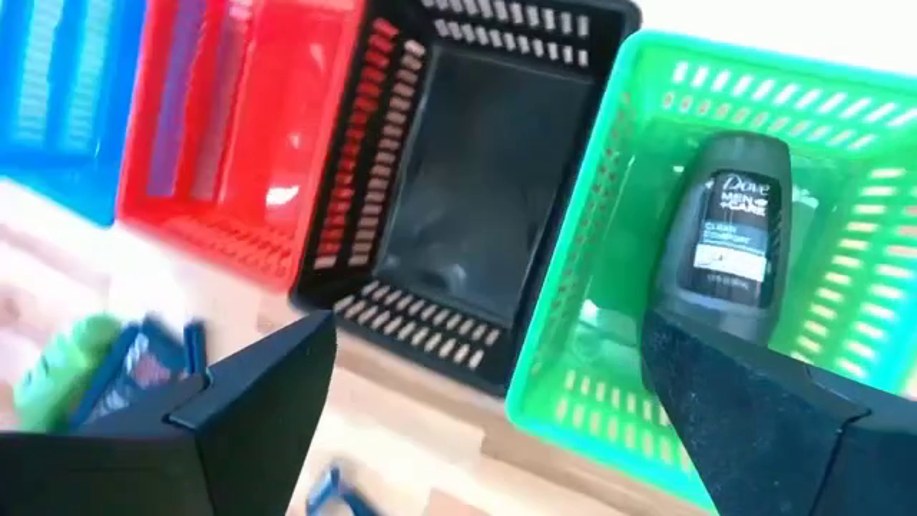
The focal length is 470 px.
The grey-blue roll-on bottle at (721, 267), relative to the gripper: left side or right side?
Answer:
Right, I think.
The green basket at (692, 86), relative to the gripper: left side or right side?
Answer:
Right, I think.
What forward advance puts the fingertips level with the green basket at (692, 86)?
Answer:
The green basket at (692, 86): 9.4 cm.
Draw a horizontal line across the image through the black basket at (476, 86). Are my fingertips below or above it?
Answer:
In the image, the fingertips are below the black basket at (476, 86).
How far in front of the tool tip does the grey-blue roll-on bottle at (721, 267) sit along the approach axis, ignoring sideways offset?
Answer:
6.4 cm forward.
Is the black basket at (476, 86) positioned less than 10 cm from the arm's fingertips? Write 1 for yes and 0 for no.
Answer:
0
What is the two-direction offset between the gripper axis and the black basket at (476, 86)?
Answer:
You'd move 0.1 cm left and 5.3 cm up.
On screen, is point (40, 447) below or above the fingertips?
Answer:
In the frame, point (40, 447) is below the fingertips.
